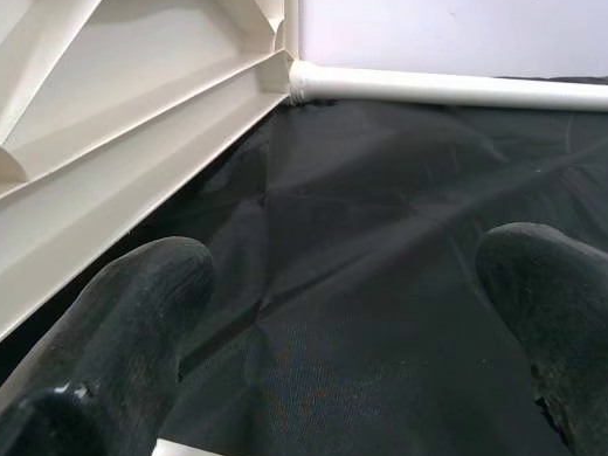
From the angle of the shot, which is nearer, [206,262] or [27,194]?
[206,262]

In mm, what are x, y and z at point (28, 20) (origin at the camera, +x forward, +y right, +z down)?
(189, -113, -85)

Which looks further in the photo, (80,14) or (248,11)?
(248,11)

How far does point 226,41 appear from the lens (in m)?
0.377

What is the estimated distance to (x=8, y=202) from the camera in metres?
0.194

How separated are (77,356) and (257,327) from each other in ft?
0.446

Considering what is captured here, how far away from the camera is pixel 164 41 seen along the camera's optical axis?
11.49 inches

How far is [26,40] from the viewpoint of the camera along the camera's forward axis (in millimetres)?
186

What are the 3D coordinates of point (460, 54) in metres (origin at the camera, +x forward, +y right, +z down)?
(0.557, 0.188, -0.210)

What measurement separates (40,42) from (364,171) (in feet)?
0.725

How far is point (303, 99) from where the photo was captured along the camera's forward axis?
0.483 m

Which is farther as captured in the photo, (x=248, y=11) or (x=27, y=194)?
(x=248, y=11)

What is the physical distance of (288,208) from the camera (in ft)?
0.927

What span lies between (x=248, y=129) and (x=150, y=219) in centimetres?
18.6

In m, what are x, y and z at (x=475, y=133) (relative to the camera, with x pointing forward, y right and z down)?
(0.396, 0.145, -0.080)

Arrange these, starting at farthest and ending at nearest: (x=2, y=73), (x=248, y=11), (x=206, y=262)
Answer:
1. (x=248, y=11)
2. (x=2, y=73)
3. (x=206, y=262)

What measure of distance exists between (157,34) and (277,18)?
216 mm

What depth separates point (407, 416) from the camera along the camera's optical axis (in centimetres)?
15.6

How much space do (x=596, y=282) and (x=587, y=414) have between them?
0.019 meters

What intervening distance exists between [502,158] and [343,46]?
0.287 meters

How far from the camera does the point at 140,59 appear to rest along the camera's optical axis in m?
0.274

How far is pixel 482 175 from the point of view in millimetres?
322

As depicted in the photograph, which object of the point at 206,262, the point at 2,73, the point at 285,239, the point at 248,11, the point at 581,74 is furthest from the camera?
the point at 581,74
